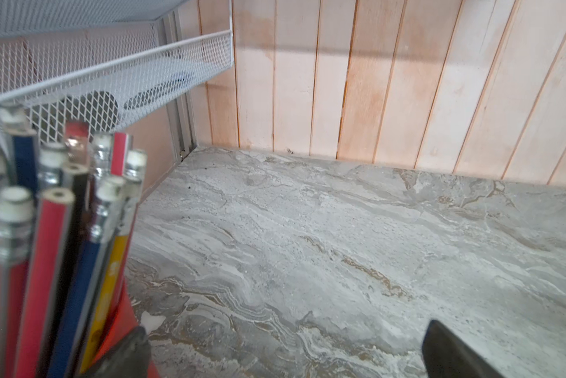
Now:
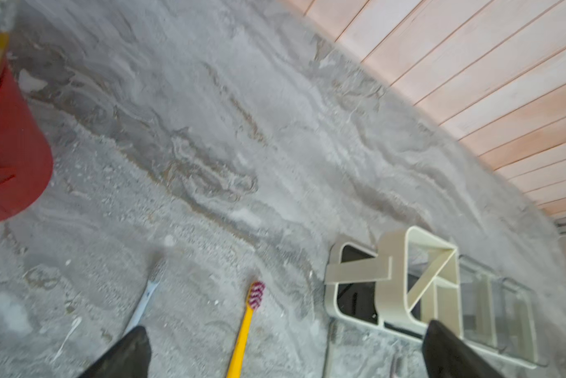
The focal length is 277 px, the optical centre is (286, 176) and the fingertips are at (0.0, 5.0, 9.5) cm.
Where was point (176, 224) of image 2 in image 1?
out of view
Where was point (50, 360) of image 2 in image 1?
out of view
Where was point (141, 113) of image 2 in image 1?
[258, 314]
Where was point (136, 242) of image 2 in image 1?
out of view
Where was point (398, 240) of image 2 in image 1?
out of view
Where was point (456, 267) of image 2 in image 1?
out of view
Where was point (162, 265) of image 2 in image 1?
out of view
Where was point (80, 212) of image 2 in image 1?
out of view
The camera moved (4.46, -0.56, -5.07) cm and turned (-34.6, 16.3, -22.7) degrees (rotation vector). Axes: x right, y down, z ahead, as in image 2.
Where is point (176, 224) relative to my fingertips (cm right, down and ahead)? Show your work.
Match in image 1: out of view, so can't triangulate
Estimated depth ≈ 26.8 cm
Right of the camera ≈ -10.6 cm
Down from the camera ≈ 4.3 cm
From the fingertips = (right, down, depth) - fingertips = (-10.6, 4.3, 26.8) - (0.0, 5.0, 9.5) = (-10.6, -0.7, 17.3) cm
Between the fingers? no
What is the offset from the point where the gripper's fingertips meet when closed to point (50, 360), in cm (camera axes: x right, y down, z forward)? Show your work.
Match in image 1: out of view, so can't triangulate
Estimated depth ≈ 19.9 cm
Right of the camera ≈ -17.0 cm
Down from the camera ≈ 12.4 cm
From the fingertips = (right, down, depth) - fingertips = (-17.0, 12.4, 19.9) - (0.0, 5.0, 9.5) = (-17.0, 7.4, 10.4) cm
Between the fingers? no
